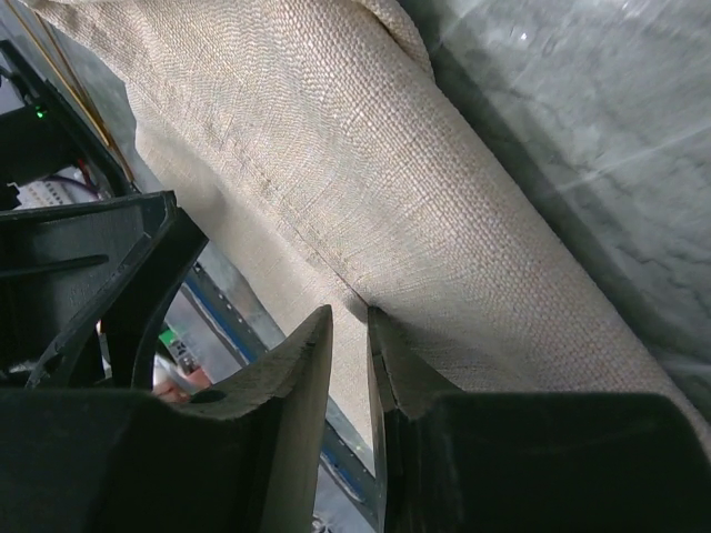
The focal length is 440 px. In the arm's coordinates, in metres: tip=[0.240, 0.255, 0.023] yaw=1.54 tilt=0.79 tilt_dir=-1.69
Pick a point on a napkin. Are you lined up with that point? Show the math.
Napkin: pixel (421, 190)
Where the gripper would land if it went straight down: (352, 314)
Error right in the image ≈ 0.026 m
Error up in the image ≈ 0.069 m
Image right, in the arm's axes = (cos(yaw), sin(yaw)) = (cos(1.54), sin(1.54)) = (0.031, 1.000)
Image up, in the arm's axes = (-sin(yaw), cos(yaw)) = (-1.000, 0.031)
Move = error right × image right + error up × image up = 0.026 × (0.031, 1.000) + 0.069 × (-1.000, 0.031) = (-0.068, 0.028) m
New position = tip + move = (0.240, 0.255) + (-0.068, 0.028) = (0.172, 0.283) m
Length of the move = √((-0.068)² + 0.028²) = 0.074 m
Lined up (within 0.02 m)? 0.074 ≥ 0.02, so no
